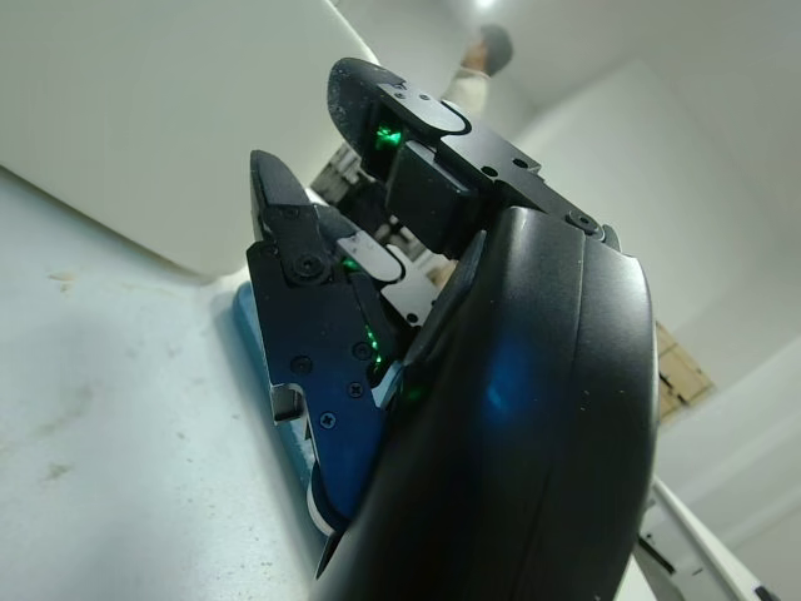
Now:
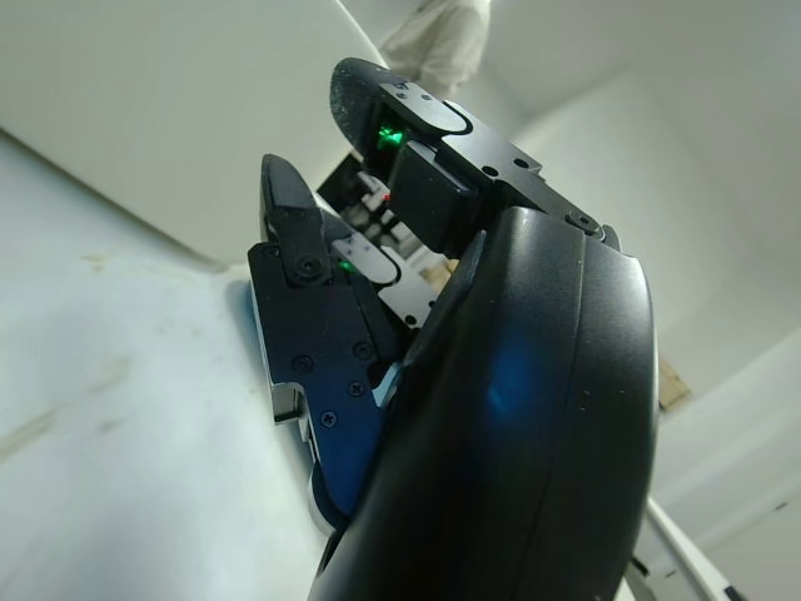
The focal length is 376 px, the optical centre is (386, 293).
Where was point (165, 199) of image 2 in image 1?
[143, 211]
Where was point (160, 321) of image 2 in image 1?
[133, 343]
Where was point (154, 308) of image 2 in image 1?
[126, 330]
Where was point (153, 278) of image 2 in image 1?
[127, 296]
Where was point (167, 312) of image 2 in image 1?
[141, 333]
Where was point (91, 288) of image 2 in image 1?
[55, 312]
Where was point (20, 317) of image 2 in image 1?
out of view
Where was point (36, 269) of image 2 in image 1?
out of view
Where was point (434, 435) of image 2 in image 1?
on the gripper
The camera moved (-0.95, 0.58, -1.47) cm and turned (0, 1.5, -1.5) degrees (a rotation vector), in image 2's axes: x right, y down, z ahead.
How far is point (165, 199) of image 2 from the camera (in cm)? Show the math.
Match in image 1: (143, 211)
Lens distortion: small
Without the rotation = (143, 211) rotated by (0, -1.5, 1.5) degrees = (131, 203)
Shift in x = 131 − 165 = -34 px
Pixels from centre = 131 − 386 = -255 px
Depth = (focal length × move right − pixels from centre × move ahead) / shift = (376 × (-0.95) − (-255) × (-1.47)) / (-34) = (-357.2 − 374.85) / (-34) = -732.05 / (-34) = 21.5 cm
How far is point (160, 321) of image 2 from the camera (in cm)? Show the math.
Match in image 1: (133, 343)
Lens distortion: small
Without the rotation = (133, 343) rotated by (0, -1.5, 1.5) degrees = (117, 337)
Shift in x = 117 − 160 = -43 px
Pixels from centre = 117 − 386 = -269 px
Depth = (focal length × move right − pixels from centre × move ahead) / shift = (376 × (-0.95) − (-269) × (-1.47)) / (-43) = (-357.2 − 395.43) / (-43) = -752.63 / (-43) = 17.5 cm
